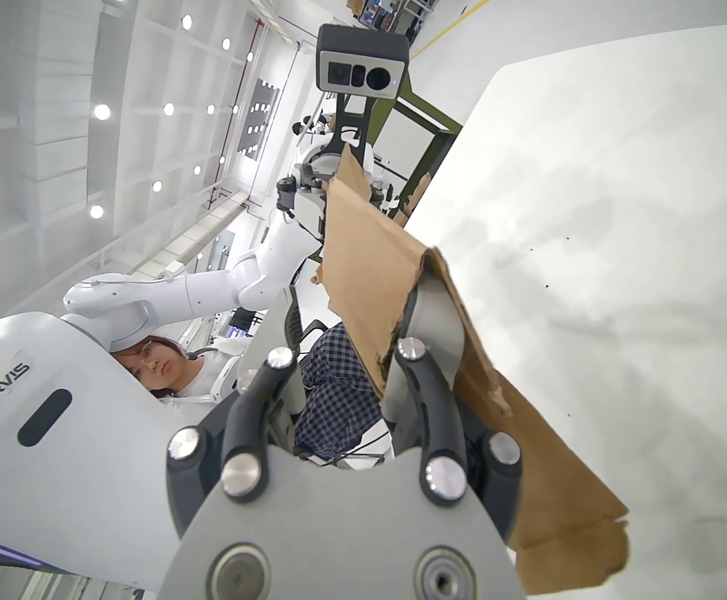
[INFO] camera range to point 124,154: 387 centimeters.
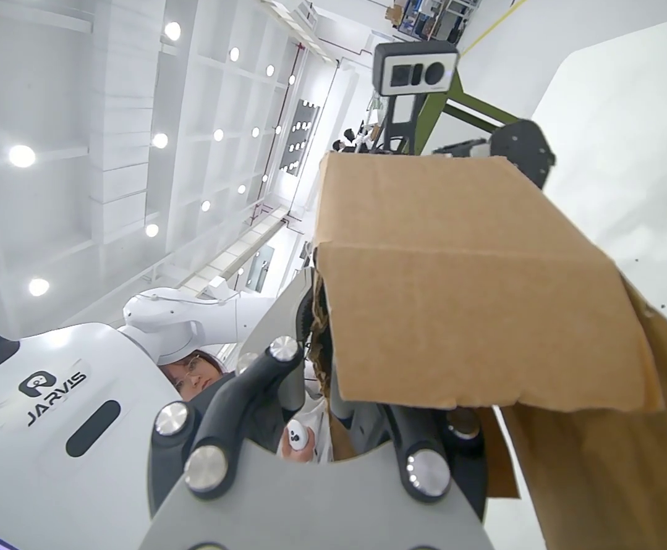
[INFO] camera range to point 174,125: 418 centimeters.
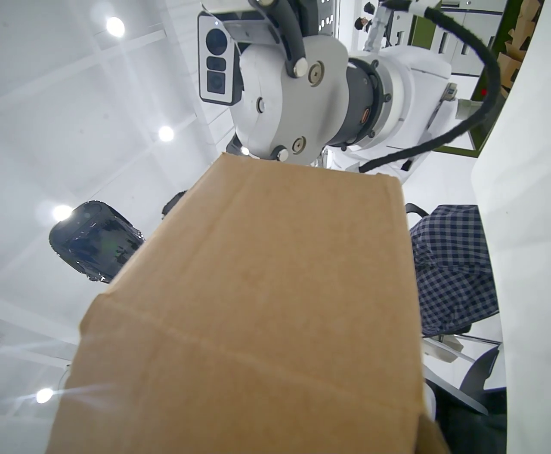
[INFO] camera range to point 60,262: 271 centimeters.
